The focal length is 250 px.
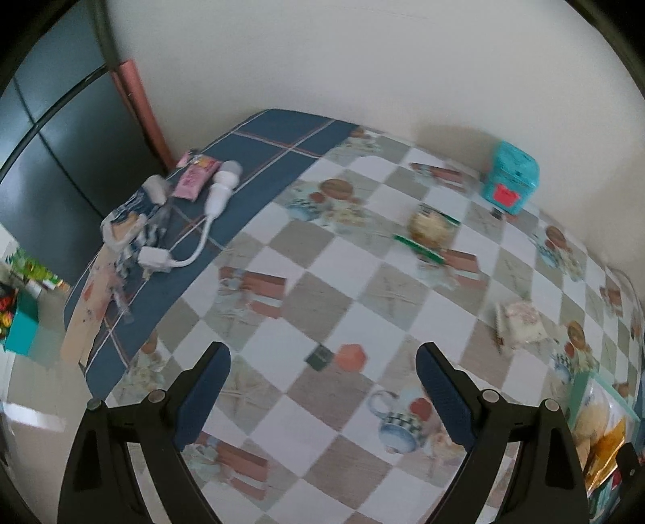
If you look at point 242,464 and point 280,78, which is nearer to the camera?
point 242,464

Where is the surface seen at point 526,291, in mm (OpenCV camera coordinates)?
(270, 19, 244)

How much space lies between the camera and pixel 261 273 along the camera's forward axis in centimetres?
28.9

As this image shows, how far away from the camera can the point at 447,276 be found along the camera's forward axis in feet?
0.876

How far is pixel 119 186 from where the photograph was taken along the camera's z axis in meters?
0.876

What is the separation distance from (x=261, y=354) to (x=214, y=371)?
0.159m

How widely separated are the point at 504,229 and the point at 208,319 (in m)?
0.425

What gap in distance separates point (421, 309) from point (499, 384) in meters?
0.129

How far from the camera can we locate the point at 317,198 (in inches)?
13.43

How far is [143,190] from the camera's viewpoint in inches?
13.58

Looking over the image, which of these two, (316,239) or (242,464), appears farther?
(316,239)

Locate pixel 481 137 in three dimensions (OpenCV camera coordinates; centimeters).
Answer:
(27.1, -23.5, 30.4)

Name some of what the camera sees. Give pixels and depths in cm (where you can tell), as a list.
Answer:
- teal box (512,177): 25.1 cm
- cable (222,189)
- pink packet (193,181): 35.5 cm
- pale snack packet (520,323): 21.0 cm
- green-edged wrapper (427,233): 27.3 cm

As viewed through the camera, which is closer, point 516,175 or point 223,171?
point 516,175

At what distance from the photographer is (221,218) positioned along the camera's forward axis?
34.0cm

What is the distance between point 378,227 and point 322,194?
0.320 ft

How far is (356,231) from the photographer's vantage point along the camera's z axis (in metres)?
0.307

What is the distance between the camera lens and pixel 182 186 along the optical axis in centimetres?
34.9
